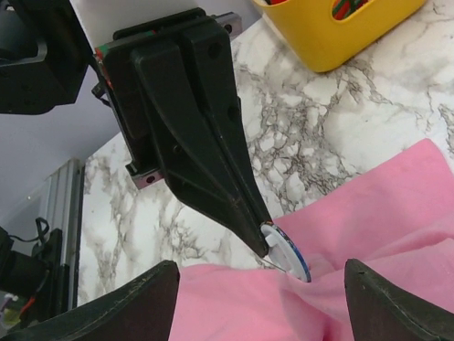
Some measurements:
How far away from the fingertips is the brooch? Tell me briefly.
Distance from the fingertips to the brooch: 4.3 cm.

